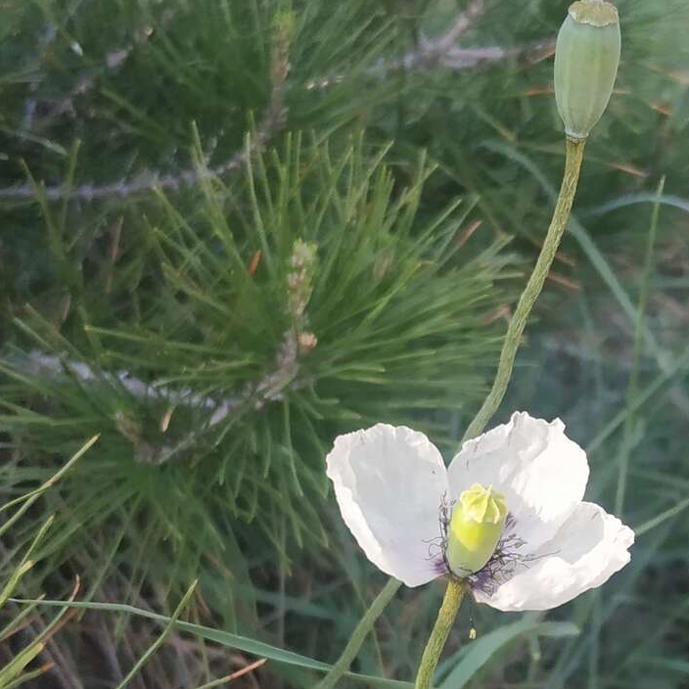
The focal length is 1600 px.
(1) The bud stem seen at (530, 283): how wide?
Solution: About 2 mm.
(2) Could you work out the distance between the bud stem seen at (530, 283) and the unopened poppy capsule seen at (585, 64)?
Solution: About 42 mm.
